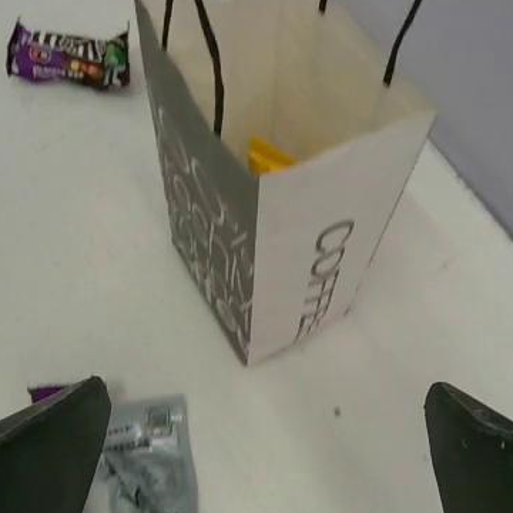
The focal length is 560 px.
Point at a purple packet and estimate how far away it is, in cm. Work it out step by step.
Position in the image: (40, 54)
Opposite edges: (7, 50), (129, 61)
Span in pixels = √((129 - 7)² + (61 - 50)²) = 122 px
True span ≈ 10.9 cm
Distance from the camera = focal length · true span / span in pixels = 560 · 10.9 / 122 = 50.0 cm
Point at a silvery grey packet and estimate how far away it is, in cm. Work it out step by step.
Position in the image: (148, 463)
Opposite edges: (105, 478), (193, 466)
Span in pixels = √((193 - 105)² + (478 - 466)²) = 89 px
True span ≈ 6.0 cm
Distance from the camera = focal length · true span / span in pixels = 560 · 6.0 / 89 = 37.8 cm
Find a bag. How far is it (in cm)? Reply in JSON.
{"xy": [278, 245], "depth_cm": 28.6}
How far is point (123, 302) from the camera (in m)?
0.441
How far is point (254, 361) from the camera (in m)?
0.422
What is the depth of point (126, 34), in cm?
51.4
